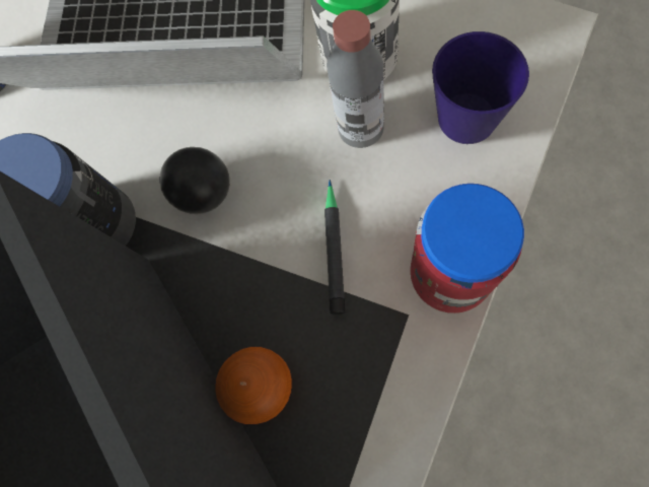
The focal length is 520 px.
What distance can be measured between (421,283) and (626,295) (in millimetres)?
1143

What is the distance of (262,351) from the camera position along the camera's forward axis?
17.93 inches

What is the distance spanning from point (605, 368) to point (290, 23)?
117.3 centimetres

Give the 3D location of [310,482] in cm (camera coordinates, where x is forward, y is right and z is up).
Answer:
(46.1, -1.2, -21.2)

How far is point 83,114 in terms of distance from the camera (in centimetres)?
60.3

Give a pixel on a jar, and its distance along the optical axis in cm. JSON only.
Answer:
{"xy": [464, 247], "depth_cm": 36.9}

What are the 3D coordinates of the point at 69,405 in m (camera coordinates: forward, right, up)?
(0.504, -0.238, -0.152)

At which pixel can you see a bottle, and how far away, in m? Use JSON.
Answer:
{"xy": [356, 80], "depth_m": 0.442}

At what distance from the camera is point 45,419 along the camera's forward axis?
503 millimetres

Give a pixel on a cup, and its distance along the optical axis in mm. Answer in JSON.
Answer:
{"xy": [477, 84], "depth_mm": 539}

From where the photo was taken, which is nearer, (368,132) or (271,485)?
(271,485)

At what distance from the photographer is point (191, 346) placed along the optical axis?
1.605 feet

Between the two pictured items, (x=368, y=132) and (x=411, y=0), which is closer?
(x=368, y=132)

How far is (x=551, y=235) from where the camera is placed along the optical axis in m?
1.398

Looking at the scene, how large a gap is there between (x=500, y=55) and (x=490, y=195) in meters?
0.192

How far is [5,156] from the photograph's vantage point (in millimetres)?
447

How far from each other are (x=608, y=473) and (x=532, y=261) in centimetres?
55.1

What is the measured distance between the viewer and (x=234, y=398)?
17.06 inches

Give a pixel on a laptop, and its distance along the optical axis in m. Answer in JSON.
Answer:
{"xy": [145, 55], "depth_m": 0.419}

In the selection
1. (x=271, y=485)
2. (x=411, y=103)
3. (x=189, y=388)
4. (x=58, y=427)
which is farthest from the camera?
(x=411, y=103)

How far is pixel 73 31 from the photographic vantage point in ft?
2.048
